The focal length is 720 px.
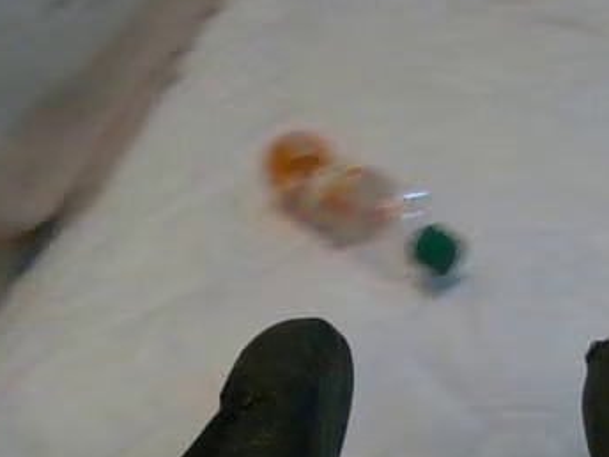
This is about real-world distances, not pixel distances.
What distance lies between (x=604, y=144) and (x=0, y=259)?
0.476 meters

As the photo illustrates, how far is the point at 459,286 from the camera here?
1.494ft

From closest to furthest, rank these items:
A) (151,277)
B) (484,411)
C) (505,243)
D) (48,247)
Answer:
(484,411) → (505,243) → (151,277) → (48,247)

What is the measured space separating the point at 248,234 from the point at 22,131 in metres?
0.226

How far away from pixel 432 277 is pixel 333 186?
9.2 centimetres

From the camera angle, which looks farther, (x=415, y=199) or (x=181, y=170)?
(x=181, y=170)

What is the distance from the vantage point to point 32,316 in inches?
21.11

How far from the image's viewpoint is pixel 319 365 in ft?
0.274

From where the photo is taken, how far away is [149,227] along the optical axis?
0.599 m

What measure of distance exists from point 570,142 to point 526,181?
69 millimetres

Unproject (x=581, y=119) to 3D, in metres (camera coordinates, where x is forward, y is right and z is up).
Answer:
(0.606, 0.234, 0.093)

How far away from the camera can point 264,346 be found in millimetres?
92

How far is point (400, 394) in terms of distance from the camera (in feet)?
1.342

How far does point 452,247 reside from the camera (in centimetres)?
43.8

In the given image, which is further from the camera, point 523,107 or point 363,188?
point 523,107

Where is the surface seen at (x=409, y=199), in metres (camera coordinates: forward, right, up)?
(0.549, 0.079, 0.021)

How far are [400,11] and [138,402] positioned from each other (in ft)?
2.087

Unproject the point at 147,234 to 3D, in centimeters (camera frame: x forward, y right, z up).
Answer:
(59.2, -12.1, -0.7)

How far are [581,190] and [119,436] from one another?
35.2 centimetres

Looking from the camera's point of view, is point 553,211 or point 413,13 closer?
point 553,211

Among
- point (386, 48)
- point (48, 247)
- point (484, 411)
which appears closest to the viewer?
point (484, 411)

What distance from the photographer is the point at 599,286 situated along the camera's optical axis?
0.427 metres

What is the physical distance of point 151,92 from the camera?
848 millimetres
